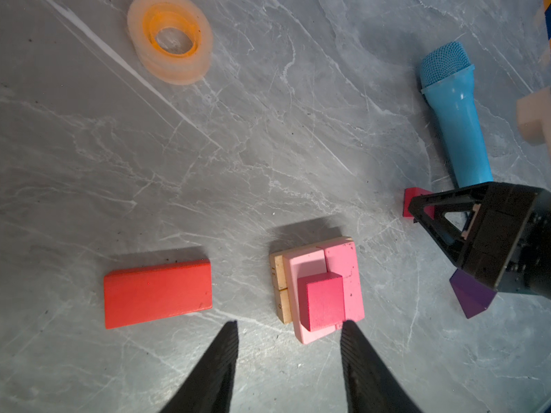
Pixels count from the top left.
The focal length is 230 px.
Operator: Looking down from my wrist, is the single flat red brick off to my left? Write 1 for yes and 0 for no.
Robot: 1
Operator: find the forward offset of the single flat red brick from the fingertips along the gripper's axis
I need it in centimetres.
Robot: 4.7 cm
